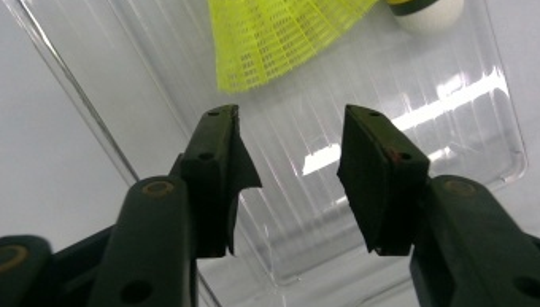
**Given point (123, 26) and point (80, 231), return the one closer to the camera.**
point (123, 26)

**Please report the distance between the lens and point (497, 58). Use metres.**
approx. 0.168 m

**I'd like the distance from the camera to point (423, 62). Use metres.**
approx. 0.166 m

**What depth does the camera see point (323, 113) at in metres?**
approx. 0.169 m

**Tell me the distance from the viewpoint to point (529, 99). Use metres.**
approx. 0.176 m

